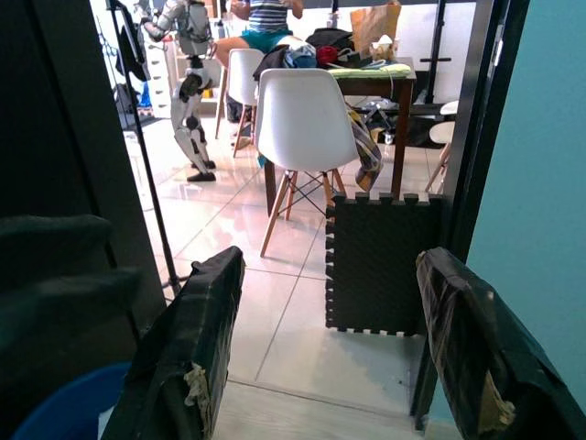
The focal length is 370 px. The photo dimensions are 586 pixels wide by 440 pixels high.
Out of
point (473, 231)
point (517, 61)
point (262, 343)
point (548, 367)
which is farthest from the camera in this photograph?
point (262, 343)

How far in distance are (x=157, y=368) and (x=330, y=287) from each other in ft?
3.234

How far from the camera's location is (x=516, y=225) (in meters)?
0.586

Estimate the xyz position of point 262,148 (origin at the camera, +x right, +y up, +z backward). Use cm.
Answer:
(-11.3, 24.5, -137.5)

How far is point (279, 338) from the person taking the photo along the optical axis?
1.178 m

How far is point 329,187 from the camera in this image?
143.5cm

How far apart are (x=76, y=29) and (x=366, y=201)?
0.742 meters

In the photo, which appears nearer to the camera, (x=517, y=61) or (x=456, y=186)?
(x=517, y=61)

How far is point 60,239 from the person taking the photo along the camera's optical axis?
0.158 meters

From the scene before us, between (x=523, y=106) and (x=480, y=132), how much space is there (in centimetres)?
6.2

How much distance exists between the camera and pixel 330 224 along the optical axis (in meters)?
0.897

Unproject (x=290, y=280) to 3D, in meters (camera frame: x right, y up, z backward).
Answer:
(-0.009, -0.256, -1.431)

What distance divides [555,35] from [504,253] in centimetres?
32.6

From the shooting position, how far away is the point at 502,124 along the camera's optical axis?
523 millimetres

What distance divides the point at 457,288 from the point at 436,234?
78.3cm

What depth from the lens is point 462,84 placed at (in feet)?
2.177

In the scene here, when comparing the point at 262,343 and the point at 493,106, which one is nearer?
the point at 493,106

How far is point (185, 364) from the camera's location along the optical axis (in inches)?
2.53

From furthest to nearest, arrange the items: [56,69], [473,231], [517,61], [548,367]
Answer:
[56,69] > [473,231] > [517,61] > [548,367]

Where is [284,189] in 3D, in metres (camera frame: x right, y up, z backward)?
(-0.034, 0.099, -1.466)

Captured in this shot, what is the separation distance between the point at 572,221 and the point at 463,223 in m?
0.150

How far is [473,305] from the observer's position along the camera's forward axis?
74 millimetres

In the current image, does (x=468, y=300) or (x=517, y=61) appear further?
(x=517, y=61)
